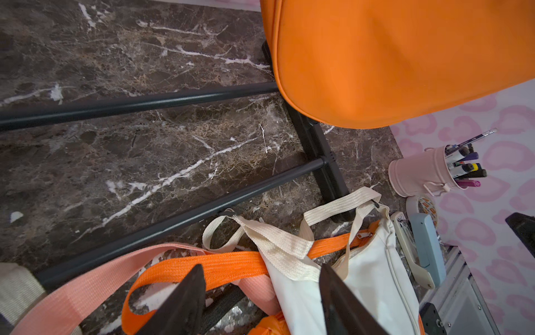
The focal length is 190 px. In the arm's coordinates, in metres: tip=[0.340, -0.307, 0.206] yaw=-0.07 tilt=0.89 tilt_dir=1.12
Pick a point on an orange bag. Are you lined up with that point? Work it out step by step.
Orange bag: pixel (390, 57)
Where the gripper would land if it went straight down: (205, 251)
Gap right in the picture ~ 0.115 m
Gap up in the picture ~ 0.159 m
Picture right, in the arm's axes = (cos(yaw), sin(yaw)) = (cos(-0.07), sin(-0.07)) = (0.998, -0.070)
Picture up, in the arm's axes = (-sin(yaw), cos(yaw)) = (0.070, 0.998)
Move = gap right * picture right + gap up * picture up = 0.115 * (0.998, -0.070) + 0.159 * (0.070, 0.998) = (0.126, 0.151) m
New position = tip + move = (0.340, -0.307) + (0.126, 0.151) = (0.466, -0.156) m
Distance to move = sqrt(0.126**2 + 0.151**2) = 0.197 m
Lined up (within 0.02 m)? 0.197 >= 0.02, so no
